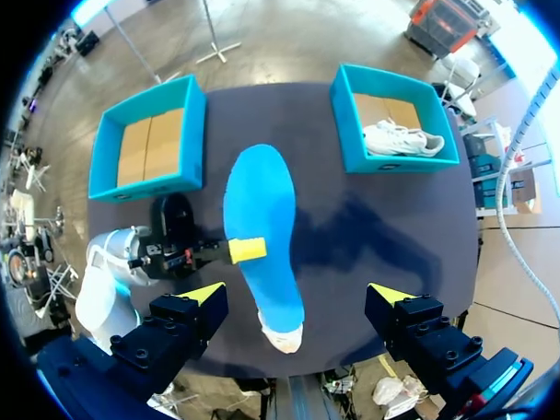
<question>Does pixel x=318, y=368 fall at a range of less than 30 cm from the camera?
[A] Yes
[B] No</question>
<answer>B</answer>
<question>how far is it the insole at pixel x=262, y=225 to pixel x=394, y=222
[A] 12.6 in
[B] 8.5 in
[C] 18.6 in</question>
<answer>C</answer>
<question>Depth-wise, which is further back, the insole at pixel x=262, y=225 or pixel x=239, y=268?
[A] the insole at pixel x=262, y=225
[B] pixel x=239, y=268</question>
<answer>B</answer>
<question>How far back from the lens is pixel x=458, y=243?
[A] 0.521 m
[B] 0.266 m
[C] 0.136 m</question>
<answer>A</answer>
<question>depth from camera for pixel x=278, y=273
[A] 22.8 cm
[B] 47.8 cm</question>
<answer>A</answer>
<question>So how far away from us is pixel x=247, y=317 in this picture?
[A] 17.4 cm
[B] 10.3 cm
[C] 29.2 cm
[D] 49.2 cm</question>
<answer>D</answer>
